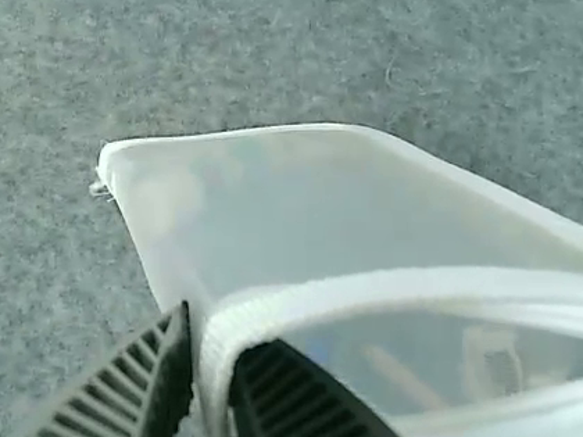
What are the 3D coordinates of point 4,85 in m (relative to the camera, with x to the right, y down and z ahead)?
(-0.133, -0.062, 0.291)

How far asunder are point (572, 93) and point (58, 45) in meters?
0.251

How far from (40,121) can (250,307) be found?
0.697 ft

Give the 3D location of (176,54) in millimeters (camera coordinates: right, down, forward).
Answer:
(-56, -79, 306)

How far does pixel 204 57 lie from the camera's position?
12.11 inches

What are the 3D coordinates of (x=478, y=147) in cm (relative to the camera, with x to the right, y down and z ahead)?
(8.9, -3.4, 30.9)

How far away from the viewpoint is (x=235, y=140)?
0.977ft

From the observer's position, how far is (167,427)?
10.7 centimetres

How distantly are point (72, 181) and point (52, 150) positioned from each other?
18 mm

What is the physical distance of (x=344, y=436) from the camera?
0.092 meters

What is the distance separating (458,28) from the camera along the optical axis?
12.85 inches

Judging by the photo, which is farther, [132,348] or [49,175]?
[49,175]

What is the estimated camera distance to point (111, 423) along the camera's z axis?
95 mm

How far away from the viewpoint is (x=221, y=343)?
0.372 feet

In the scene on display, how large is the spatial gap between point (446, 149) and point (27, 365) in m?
0.215

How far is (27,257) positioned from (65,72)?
0.090 meters

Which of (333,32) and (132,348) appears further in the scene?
(333,32)

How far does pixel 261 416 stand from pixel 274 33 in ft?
0.816

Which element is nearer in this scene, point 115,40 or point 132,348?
point 132,348

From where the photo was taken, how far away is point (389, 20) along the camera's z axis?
0.324 meters

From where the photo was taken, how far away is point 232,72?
12.12 inches
